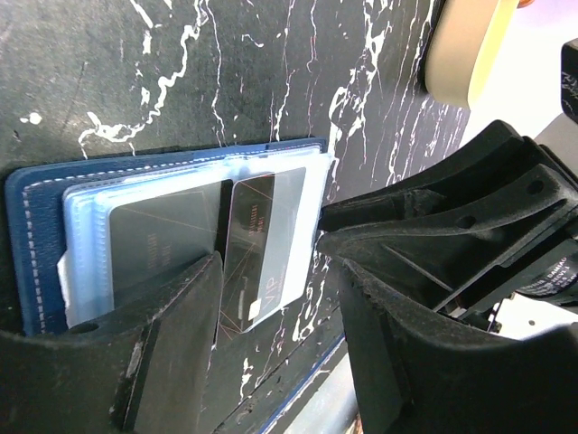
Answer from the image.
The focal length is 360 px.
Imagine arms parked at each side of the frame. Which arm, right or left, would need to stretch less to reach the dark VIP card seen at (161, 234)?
left
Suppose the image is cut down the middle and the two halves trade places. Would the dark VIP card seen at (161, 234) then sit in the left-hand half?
no
